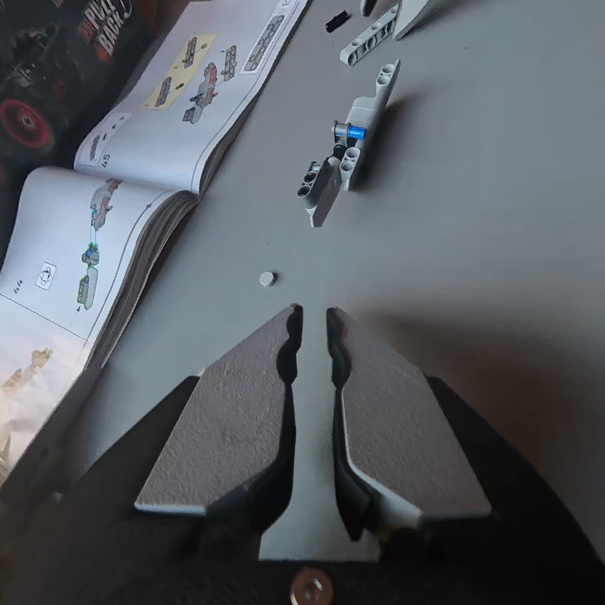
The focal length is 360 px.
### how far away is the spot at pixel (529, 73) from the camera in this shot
~200 millimeters

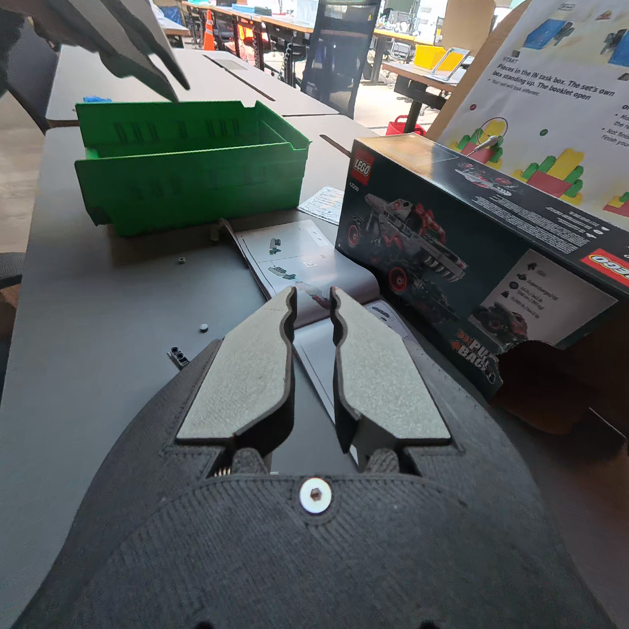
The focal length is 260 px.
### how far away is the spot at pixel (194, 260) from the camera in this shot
~344 millimeters

